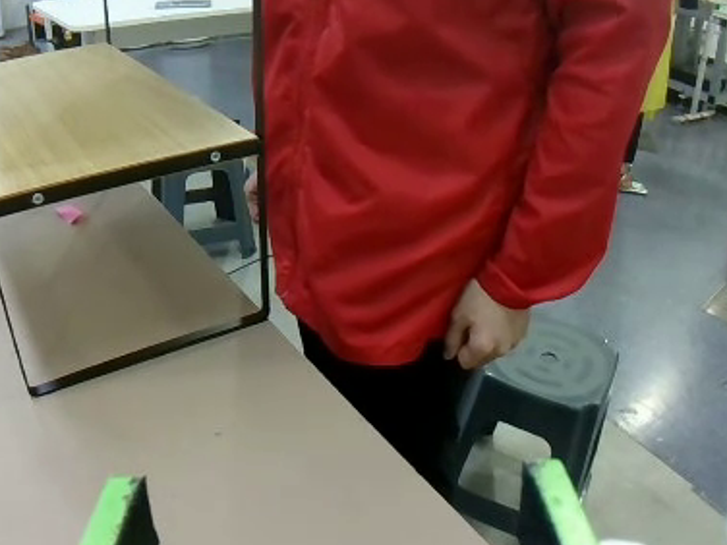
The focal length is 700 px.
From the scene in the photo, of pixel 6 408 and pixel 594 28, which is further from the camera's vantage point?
pixel 594 28

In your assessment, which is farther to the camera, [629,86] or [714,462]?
[714,462]

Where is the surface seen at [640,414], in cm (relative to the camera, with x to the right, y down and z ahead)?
(77.4, 38.7, 179.8)

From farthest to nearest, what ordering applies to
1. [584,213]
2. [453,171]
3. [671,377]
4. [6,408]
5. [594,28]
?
[671,377], [453,171], [584,213], [594,28], [6,408]

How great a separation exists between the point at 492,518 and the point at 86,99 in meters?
1.17

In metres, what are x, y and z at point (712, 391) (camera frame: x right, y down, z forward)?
(1.052, 0.348, 1.889)

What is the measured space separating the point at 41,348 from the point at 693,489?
5.158 feet

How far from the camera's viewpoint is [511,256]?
602mm

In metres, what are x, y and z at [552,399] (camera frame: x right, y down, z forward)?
(0.343, 0.227, 1.214)

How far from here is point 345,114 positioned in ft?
2.06

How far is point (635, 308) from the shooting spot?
2.26 meters

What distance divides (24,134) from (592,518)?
55.70 inches

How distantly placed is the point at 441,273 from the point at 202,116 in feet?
0.87

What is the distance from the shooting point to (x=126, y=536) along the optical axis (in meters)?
0.12

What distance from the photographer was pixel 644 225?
2816 millimetres

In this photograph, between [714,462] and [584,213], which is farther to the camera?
[714,462]

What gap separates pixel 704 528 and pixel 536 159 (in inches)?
50.52

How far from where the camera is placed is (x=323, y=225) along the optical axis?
26.51 inches

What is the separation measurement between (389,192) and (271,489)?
302mm

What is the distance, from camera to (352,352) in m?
0.72

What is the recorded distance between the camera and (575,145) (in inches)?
21.44

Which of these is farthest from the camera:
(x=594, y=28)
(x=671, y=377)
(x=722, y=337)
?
(x=722, y=337)

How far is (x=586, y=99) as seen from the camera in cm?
53.3
